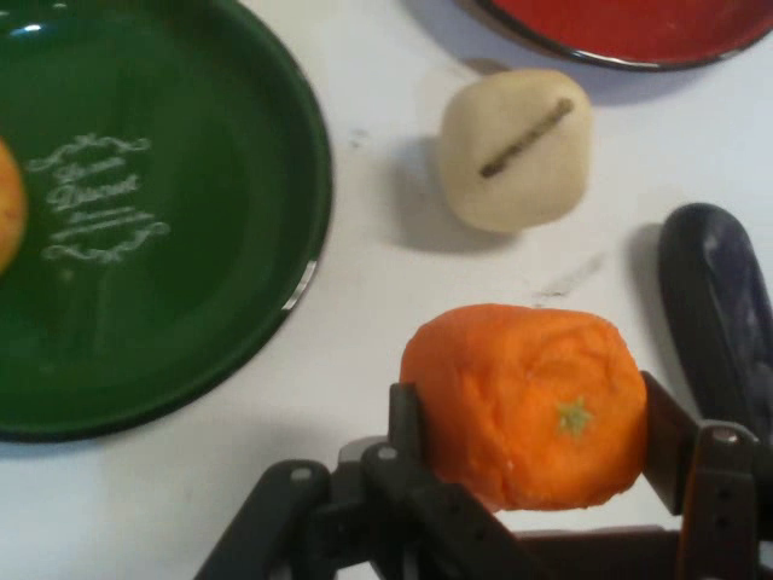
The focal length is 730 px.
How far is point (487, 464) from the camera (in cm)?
14.9
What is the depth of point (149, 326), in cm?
32.6
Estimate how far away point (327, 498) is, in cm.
13.0
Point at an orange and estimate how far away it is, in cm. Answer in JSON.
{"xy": [526, 404], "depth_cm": 15.3}
